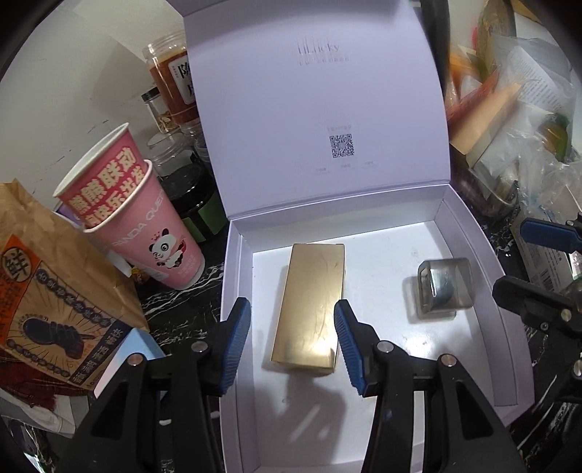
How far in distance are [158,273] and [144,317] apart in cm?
7.9

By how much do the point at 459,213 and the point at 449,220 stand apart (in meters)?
0.02

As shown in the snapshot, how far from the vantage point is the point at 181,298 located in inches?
9.15

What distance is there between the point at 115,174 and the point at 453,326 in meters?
0.30

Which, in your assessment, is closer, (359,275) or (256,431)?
(256,431)

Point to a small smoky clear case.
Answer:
[444,287]

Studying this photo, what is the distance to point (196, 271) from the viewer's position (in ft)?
0.76

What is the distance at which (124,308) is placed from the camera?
186 mm

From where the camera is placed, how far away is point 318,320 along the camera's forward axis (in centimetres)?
14.9

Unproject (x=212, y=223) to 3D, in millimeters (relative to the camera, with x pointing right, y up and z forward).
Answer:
(-92, 27, 256)

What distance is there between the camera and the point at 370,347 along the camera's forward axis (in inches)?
3.03

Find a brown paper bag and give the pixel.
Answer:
(44, 291)

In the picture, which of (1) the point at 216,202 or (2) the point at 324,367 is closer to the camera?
(2) the point at 324,367

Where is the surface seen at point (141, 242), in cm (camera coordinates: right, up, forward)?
(-12.6, 0.3, 15.9)

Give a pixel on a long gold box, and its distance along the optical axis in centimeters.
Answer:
[311,304], 15.7 centimeters

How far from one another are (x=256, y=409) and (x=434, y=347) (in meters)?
0.16

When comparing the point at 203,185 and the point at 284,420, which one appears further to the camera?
the point at 203,185

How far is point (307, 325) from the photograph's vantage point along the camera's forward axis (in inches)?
5.84

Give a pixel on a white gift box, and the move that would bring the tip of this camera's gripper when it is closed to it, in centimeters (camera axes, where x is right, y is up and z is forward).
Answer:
(469, 233), offset (16.7, 4.7, 2.7)

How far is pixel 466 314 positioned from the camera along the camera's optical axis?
0.15 meters

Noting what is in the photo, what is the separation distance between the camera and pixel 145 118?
0.924 ft
